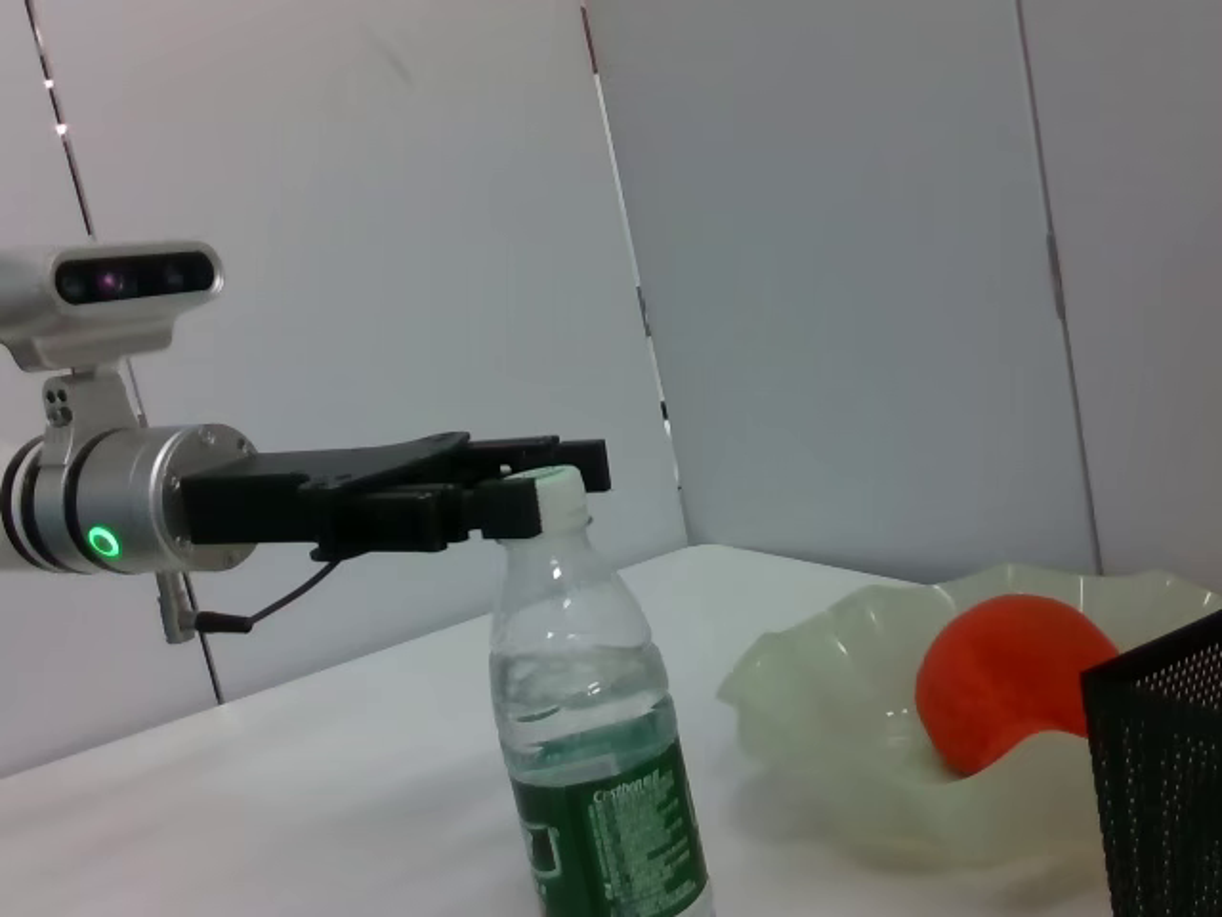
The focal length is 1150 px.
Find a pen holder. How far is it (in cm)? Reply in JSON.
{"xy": [1152, 698], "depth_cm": 29.1}
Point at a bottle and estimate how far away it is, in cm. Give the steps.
Location: (583, 707)
Endpoints: (498, 719), (666, 684)
Size in the image = √((666 − 498)² + (719 − 684)²) = 172 px
Actual size ≈ 5.8 cm
Depth = focal length × actual size ÷ size in the image = 1150 × 5.8 ÷ 172 = 38.8 cm
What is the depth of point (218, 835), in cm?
60.0
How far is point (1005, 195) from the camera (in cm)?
66.1
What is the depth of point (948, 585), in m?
0.577
